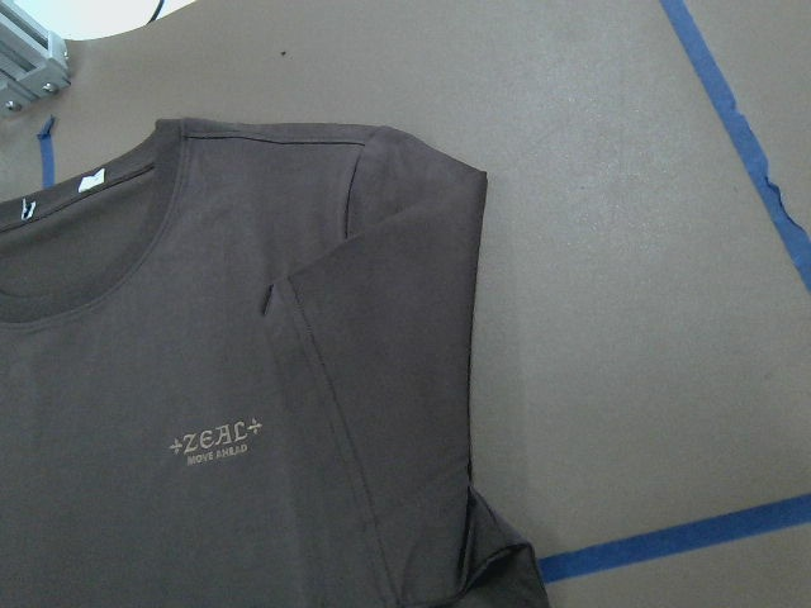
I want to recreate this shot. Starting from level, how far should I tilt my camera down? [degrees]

66 deg

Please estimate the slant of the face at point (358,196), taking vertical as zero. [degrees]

88 deg

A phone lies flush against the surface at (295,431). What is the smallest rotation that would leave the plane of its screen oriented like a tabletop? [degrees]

0 deg

